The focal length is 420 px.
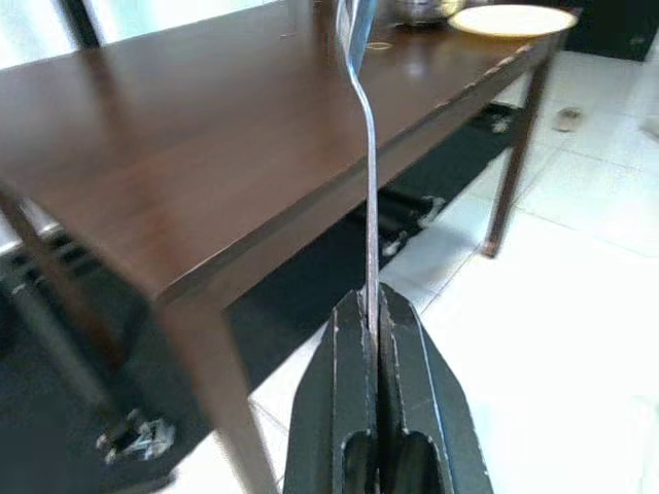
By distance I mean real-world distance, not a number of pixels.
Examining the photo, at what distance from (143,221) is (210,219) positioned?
58mm

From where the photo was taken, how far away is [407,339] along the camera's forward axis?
3.22 inches

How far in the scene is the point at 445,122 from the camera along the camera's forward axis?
53.4 centimetres

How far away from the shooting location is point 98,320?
0.931 m

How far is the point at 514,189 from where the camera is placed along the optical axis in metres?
1.129

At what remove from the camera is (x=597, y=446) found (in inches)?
32.69

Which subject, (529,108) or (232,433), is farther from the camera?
(529,108)

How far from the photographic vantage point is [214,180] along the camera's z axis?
398mm

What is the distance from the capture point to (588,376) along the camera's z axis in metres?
0.943

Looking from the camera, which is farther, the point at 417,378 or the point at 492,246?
the point at 492,246

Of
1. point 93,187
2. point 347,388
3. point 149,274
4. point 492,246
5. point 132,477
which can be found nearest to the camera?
point 347,388

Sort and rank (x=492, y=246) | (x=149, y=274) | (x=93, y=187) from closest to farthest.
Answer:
(x=149, y=274), (x=93, y=187), (x=492, y=246)

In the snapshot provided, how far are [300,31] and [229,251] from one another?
64.2 cm

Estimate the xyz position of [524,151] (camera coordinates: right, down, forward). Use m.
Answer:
(0.480, -0.230, 1.058)

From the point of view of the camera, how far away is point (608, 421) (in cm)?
86.4

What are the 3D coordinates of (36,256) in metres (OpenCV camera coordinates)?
(-0.551, 0.025, 0.782)

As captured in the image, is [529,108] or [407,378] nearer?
[407,378]

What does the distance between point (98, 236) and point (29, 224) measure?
1.773 ft

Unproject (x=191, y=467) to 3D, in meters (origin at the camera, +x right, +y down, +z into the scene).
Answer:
(-0.280, 0.443, 0.830)

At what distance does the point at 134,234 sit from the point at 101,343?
0.737 m

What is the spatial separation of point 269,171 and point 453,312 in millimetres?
835

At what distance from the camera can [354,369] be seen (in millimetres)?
76

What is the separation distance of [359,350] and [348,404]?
0.014 metres
